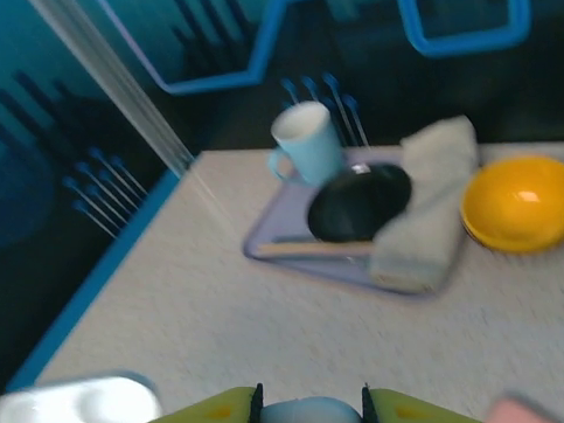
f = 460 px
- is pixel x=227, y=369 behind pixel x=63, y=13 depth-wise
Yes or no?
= no
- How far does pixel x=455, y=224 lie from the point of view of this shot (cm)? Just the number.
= 50.3
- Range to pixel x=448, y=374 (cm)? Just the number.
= 42.9
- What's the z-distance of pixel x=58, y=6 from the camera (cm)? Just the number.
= 77.1
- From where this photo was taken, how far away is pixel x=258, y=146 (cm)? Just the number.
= 85.8
